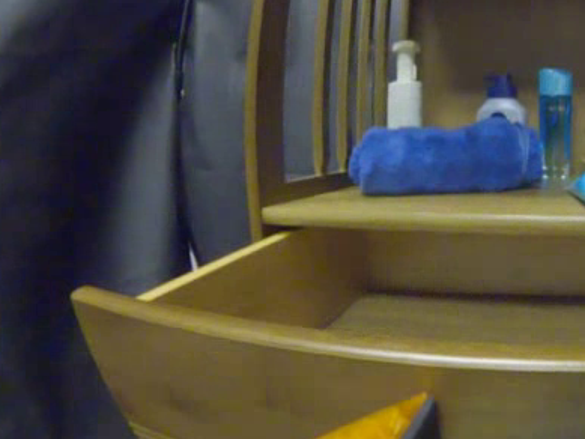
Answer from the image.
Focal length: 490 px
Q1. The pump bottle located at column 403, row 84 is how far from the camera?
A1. 0.560 m

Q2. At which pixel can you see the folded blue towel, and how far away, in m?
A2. column 444, row 157, 0.393 m

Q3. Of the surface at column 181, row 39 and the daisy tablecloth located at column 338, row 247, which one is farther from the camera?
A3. Can't see any daisy tablecloth

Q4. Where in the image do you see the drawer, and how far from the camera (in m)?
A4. column 557, row 363, 0.130 m

